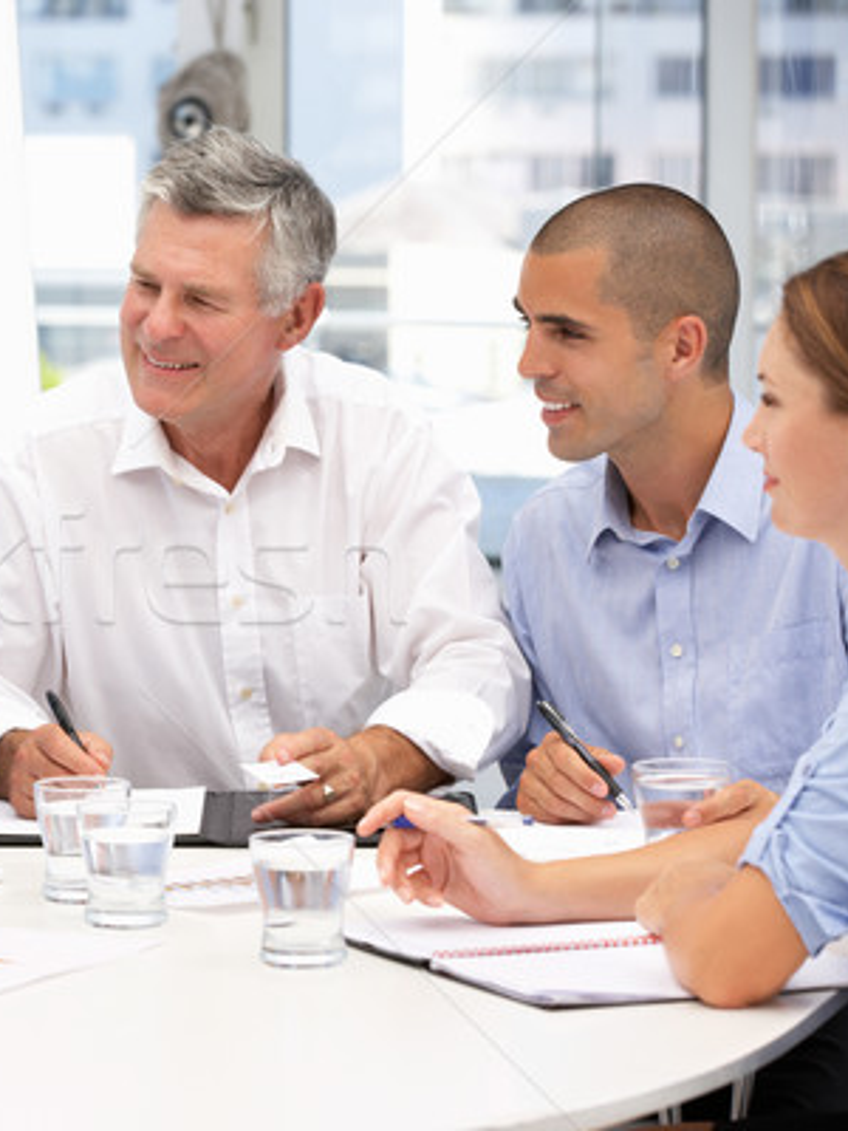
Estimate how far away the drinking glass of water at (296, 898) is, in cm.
266.6
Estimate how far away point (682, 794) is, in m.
2.948
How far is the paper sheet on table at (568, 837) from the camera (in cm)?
306.2
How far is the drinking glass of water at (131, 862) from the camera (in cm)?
279.7
